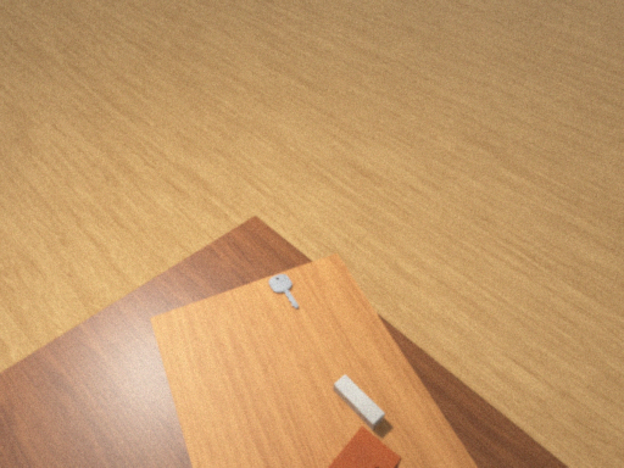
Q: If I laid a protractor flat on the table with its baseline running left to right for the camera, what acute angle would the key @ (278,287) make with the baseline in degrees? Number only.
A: 60
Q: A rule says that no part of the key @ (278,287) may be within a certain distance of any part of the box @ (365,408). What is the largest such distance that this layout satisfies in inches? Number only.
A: 4.5
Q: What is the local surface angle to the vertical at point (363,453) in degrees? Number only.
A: 90
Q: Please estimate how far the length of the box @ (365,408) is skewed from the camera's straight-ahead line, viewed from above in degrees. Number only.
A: 42
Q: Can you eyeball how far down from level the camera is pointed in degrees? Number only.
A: 47
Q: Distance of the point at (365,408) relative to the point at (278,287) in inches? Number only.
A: 7.8
